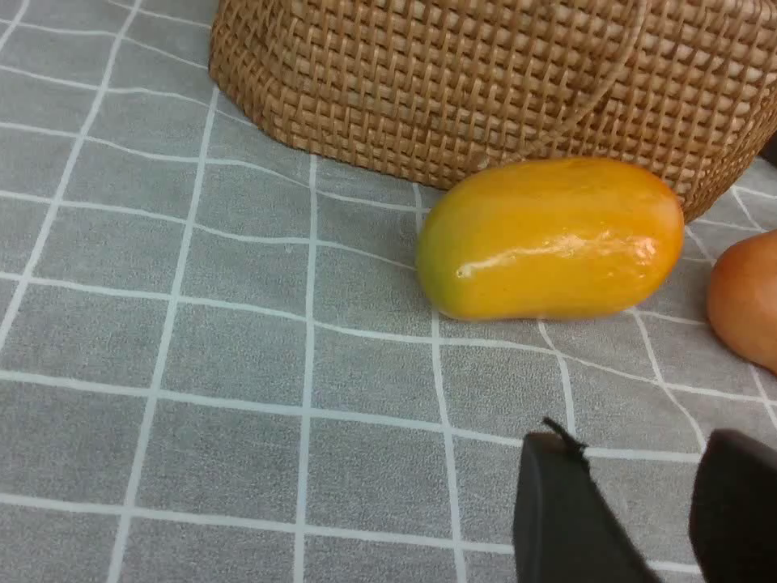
Question: Along its longest axis, how long is the mango @ <549, 238>?
Answer: ~10.1 centimetres.

Question: Is the breadth of the mango @ <549, 238> smaller than 10 centimetres? (yes/no)
Answer: Yes.

Question: At what distance from the camera does the mango @ <549, 238> appear?
Answer: ~25.4 centimetres.

